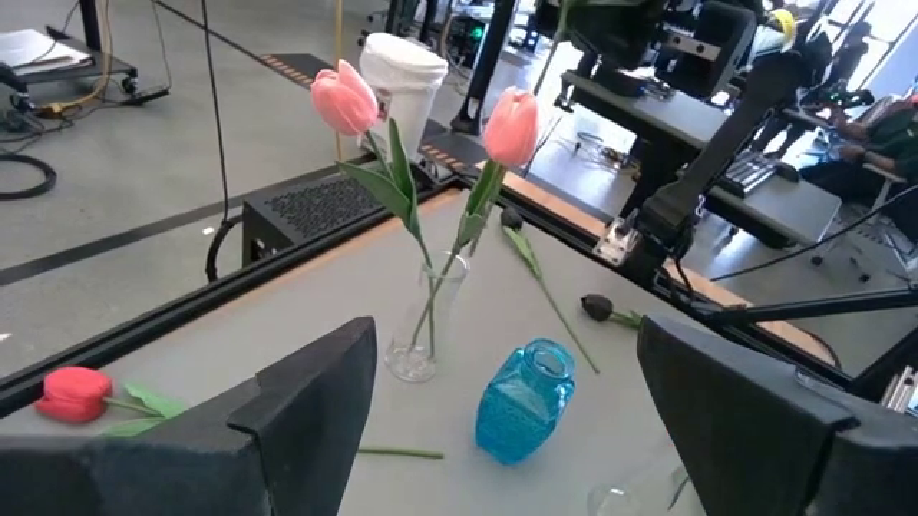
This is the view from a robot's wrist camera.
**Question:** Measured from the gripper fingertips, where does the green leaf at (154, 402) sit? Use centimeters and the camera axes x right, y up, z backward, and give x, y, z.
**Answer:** (-26.6, -9.6, -27.2)

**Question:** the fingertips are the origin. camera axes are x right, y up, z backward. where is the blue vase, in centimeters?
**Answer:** (4.8, -8.6, -28.2)

